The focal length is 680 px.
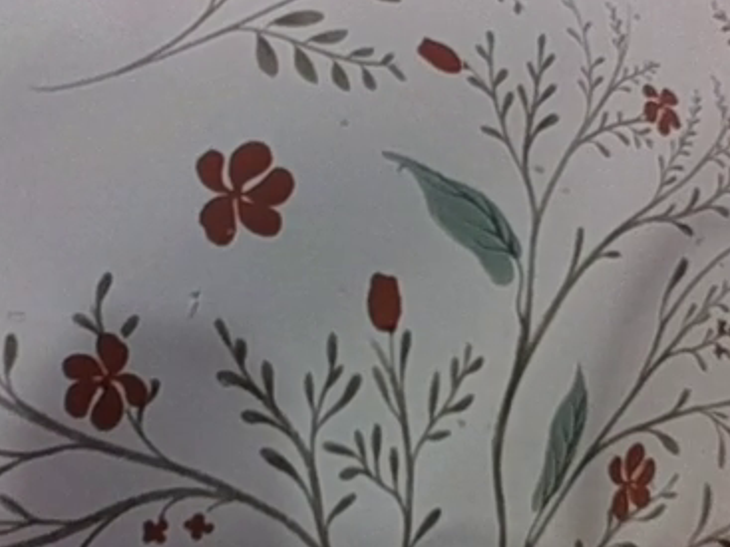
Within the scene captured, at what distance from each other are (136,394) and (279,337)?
0.024m

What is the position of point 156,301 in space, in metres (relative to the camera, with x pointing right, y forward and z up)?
(-0.031, 0.097, -0.004)

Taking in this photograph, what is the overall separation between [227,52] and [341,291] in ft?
0.144

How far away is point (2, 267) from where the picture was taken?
0.088 metres

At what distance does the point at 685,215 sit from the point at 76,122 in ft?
0.426

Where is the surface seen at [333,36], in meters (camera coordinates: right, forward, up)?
(-0.006, 0.116, 0.042)

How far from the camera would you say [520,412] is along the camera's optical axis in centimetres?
11.9

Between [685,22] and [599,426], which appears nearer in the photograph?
[599,426]

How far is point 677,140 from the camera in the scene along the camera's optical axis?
151 mm

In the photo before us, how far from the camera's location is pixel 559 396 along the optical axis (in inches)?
4.87

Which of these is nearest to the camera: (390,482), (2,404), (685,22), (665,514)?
(2,404)

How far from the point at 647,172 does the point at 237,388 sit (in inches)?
4.04

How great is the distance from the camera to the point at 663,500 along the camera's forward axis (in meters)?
0.132

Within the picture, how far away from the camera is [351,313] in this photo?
0.357ft

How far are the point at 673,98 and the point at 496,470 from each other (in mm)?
103

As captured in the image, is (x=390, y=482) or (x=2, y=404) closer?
(x=2, y=404)

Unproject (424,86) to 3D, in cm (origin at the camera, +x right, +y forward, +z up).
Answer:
(1.1, 12.2, 3.5)

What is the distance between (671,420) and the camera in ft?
0.446

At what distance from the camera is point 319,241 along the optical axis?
0.357 ft

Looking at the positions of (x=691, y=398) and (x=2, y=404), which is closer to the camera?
(x=2, y=404)

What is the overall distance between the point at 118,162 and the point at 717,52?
15.8 centimetres

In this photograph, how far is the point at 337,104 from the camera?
11.4 centimetres

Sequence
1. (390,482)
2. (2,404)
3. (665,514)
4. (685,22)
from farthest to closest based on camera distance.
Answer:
1. (685,22)
2. (665,514)
3. (390,482)
4. (2,404)
